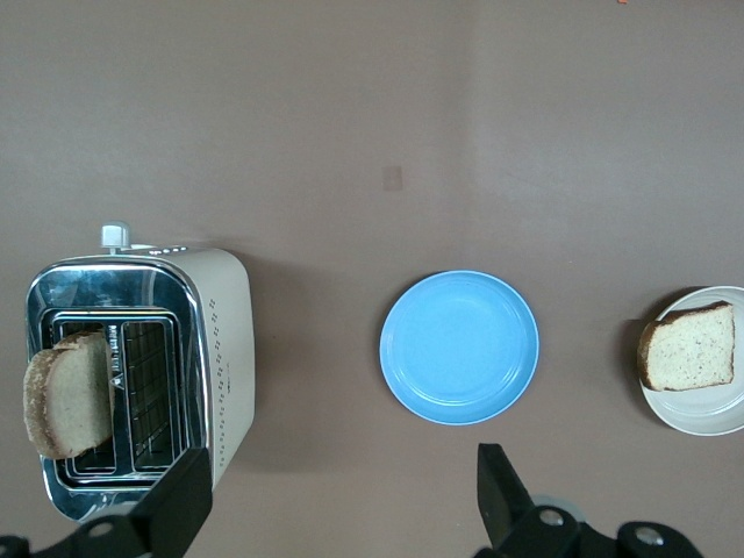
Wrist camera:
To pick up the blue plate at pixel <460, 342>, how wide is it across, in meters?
I'd say 0.197 m.
